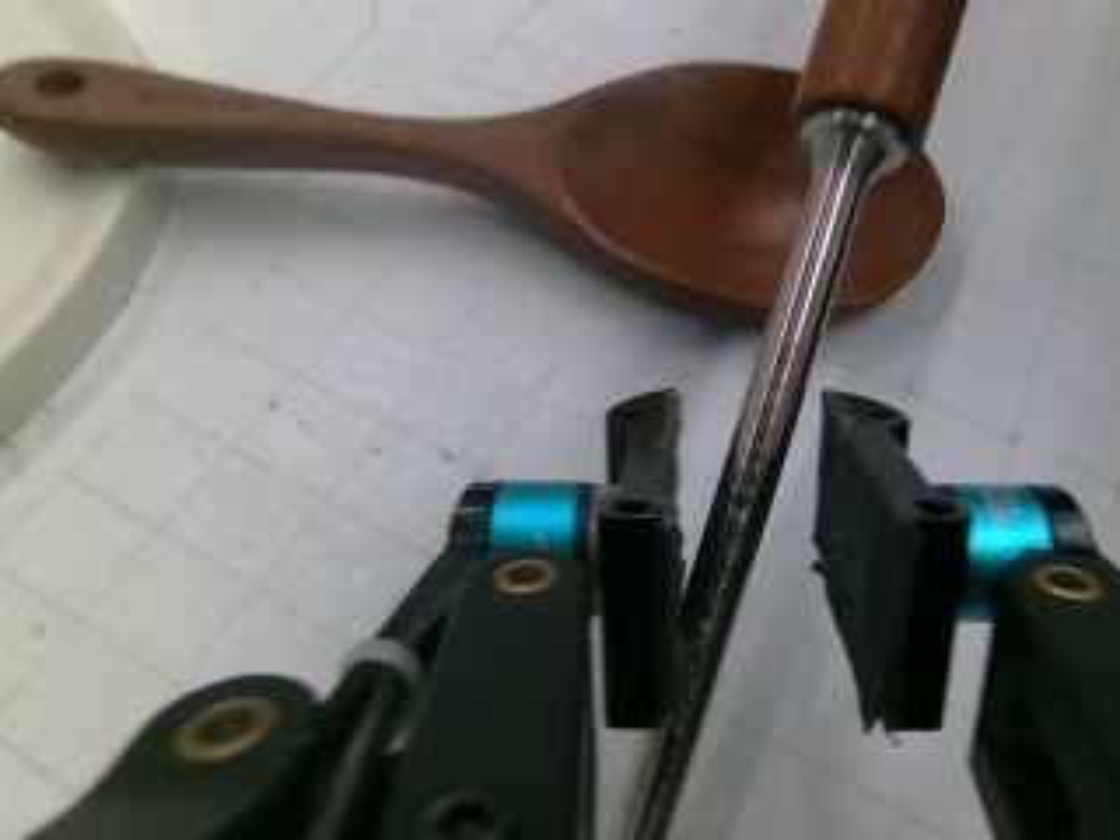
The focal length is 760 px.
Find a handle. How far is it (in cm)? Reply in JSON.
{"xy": [883, 40], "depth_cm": 10.6}
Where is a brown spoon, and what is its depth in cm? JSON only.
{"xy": [652, 166], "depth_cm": 17.8}
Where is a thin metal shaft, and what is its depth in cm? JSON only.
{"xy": [852, 141], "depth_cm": 11.0}
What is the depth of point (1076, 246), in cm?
19.1
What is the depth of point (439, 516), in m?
0.148
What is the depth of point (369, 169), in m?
0.171
